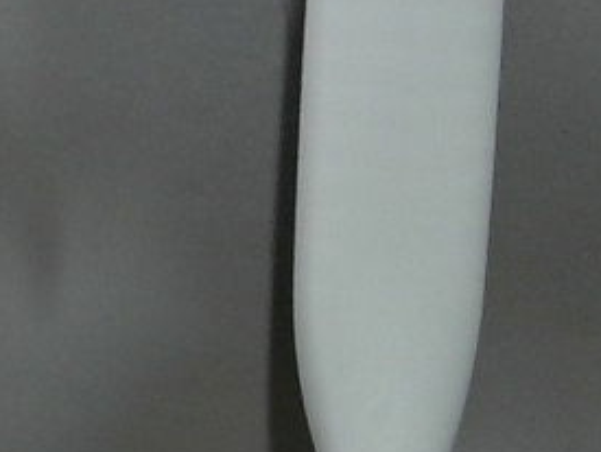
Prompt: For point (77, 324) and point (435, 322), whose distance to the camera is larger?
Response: point (77, 324)

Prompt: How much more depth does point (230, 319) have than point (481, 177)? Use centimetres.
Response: 4.8

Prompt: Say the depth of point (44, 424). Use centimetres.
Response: 26.3

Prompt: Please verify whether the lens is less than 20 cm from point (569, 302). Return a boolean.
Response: false

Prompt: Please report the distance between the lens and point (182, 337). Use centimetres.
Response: 26.3

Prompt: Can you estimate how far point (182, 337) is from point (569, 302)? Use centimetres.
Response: 9.9

